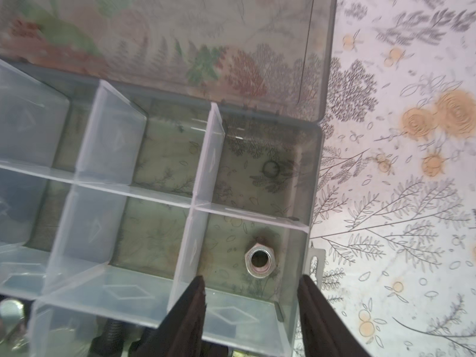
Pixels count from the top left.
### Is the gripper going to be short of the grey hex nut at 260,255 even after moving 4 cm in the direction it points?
yes

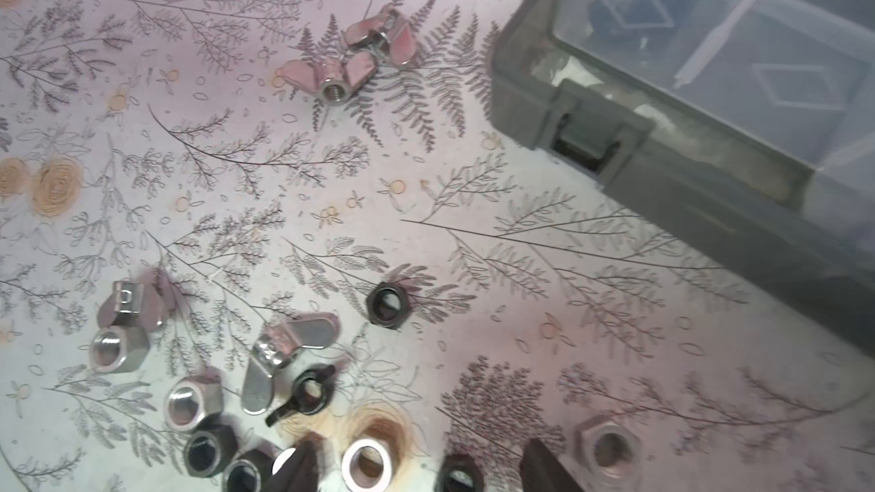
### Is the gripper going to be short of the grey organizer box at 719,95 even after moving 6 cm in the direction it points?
yes

